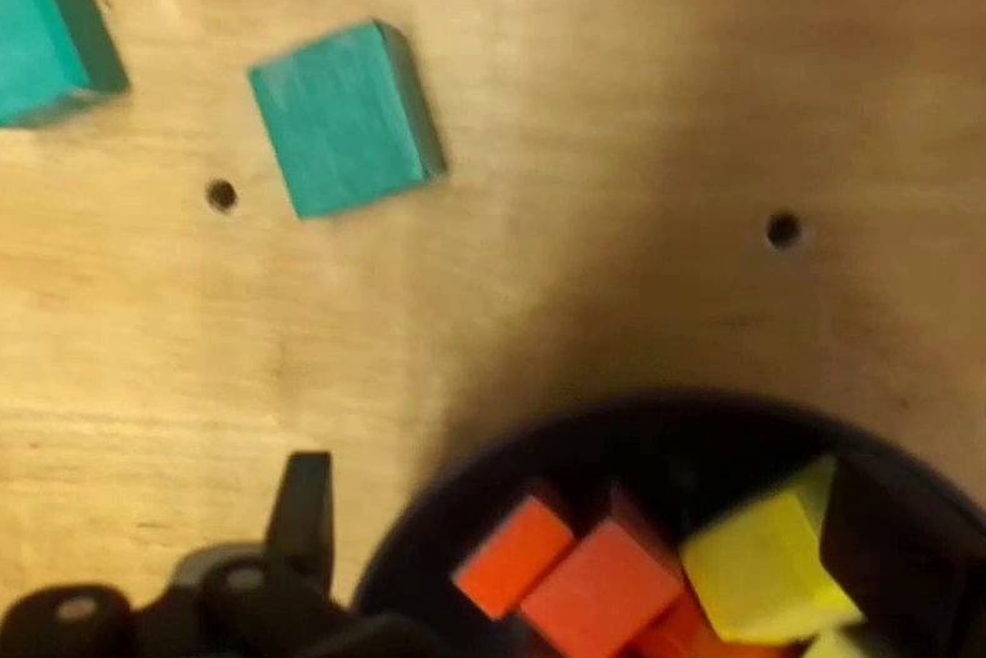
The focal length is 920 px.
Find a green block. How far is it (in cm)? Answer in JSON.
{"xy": [340, 100], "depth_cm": 23.1}
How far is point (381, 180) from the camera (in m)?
0.234
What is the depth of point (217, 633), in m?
0.108
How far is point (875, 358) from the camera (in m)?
0.250
